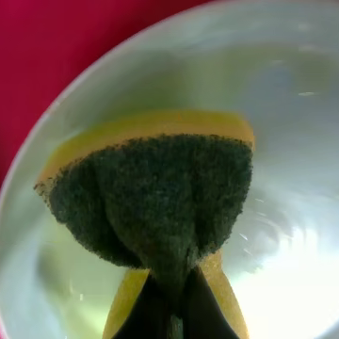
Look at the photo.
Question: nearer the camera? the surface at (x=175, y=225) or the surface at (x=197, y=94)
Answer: The surface at (x=175, y=225).

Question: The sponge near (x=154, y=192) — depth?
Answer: Approximately 74mm.

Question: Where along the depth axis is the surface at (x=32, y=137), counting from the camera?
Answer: Approximately 104mm.

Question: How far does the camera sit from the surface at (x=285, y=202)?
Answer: Approximately 125mm.

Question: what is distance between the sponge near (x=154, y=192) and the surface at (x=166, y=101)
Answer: Approximately 35mm.

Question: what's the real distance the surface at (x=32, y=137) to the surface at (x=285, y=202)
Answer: Approximately 100mm.

